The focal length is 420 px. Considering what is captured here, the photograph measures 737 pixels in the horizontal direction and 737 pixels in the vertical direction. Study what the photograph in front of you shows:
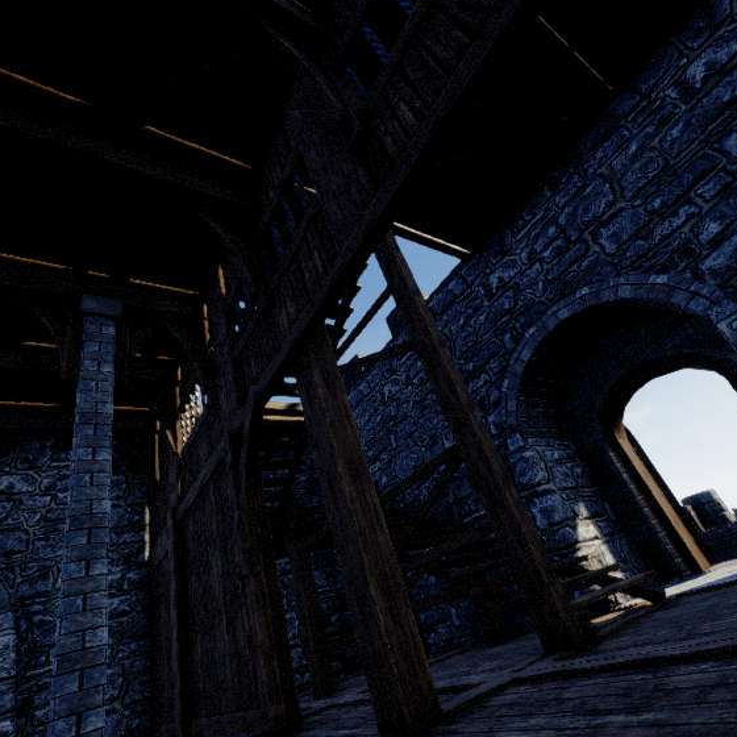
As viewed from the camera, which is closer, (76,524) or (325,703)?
(76,524)

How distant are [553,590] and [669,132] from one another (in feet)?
18.9

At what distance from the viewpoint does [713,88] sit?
5.25m

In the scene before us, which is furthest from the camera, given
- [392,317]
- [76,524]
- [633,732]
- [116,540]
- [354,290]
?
[392,317]

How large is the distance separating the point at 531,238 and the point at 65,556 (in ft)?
24.7

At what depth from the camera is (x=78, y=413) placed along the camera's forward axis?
15.7 feet

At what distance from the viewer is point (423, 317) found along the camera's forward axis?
18.2 ft

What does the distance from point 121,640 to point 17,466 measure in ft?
13.2

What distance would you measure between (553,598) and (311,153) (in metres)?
4.67

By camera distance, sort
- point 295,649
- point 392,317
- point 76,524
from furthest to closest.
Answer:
point 392,317, point 295,649, point 76,524

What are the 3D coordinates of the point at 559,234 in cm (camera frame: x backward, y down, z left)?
(-665, -205, -295)

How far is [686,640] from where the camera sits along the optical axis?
2.81 metres

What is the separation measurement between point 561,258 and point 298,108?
439 cm

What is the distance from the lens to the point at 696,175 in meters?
5.28

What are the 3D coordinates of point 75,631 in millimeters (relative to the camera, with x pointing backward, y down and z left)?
(-3623, 2348, 2618)

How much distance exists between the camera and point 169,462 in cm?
786

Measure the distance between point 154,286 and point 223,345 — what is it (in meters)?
1.82

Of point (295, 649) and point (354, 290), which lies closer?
point (354, 290)

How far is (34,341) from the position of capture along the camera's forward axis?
673 cm

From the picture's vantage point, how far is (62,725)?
10.7 feet

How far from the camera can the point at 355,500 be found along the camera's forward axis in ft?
10.6

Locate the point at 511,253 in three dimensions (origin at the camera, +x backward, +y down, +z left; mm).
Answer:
(-7341, -1962, -2435)
